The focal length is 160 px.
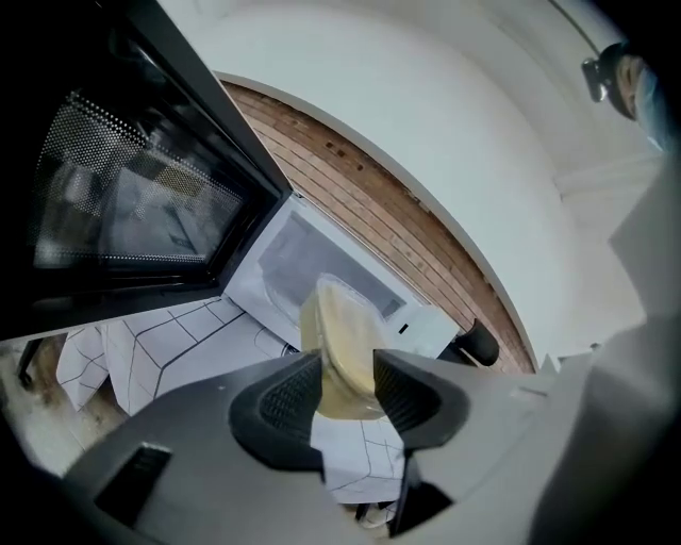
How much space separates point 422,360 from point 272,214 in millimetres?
275

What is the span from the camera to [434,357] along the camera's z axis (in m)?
0.279

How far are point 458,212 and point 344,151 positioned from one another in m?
0.612

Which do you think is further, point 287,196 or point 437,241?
point 437,241

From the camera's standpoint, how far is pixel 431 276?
2.552ft

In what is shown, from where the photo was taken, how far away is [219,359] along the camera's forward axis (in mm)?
179

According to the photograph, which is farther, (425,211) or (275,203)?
(425,211)

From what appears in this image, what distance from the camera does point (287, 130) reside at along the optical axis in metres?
0.646

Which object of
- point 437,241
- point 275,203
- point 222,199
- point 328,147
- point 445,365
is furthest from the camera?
point 437,241

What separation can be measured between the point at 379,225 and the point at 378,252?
5.20 inches

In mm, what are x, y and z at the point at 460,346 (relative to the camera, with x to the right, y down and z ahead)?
(630, 401, 701)

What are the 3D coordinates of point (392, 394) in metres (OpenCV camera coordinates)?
(0.032, 0.080, 0.087)

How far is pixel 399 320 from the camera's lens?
0.303 meters

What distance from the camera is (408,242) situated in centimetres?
75.0

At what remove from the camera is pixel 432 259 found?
768 mm

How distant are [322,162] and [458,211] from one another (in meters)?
0.673

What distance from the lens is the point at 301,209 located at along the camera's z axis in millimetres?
267
